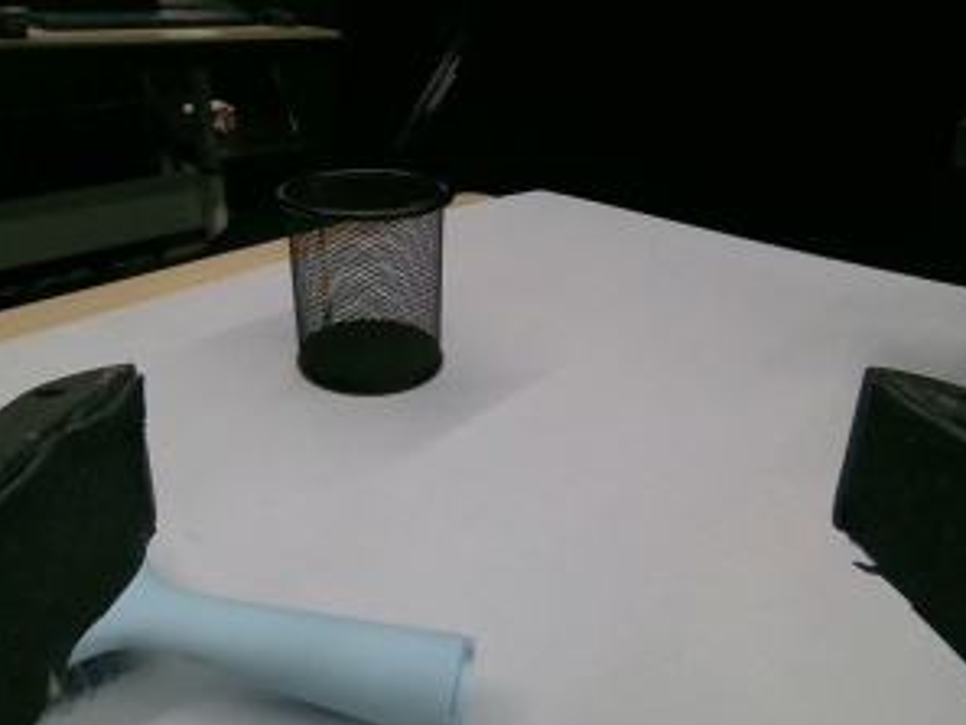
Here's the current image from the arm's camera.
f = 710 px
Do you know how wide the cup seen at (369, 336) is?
75 millimetres

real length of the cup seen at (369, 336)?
126 millimetres

